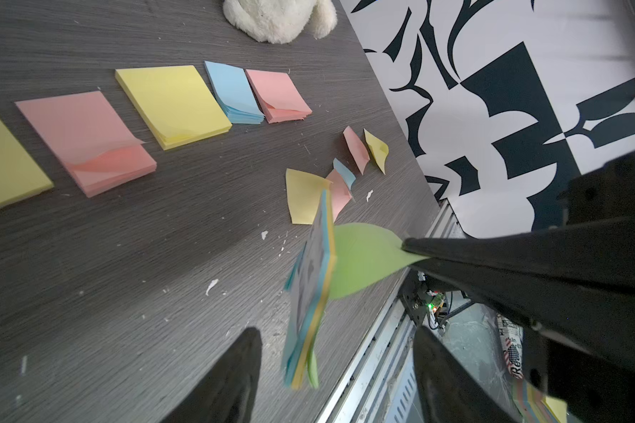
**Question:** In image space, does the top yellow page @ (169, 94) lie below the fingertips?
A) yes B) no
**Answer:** B) no

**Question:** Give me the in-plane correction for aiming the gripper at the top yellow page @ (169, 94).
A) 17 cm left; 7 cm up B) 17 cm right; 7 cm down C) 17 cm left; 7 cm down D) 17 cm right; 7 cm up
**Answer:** A) 17 cm left; 7 cm up

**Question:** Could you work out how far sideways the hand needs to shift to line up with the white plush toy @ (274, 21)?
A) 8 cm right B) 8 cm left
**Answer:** B) 8 cm left

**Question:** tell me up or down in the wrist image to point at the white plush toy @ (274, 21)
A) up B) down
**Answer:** A) up

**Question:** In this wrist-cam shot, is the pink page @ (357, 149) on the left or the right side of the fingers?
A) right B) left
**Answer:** A) right

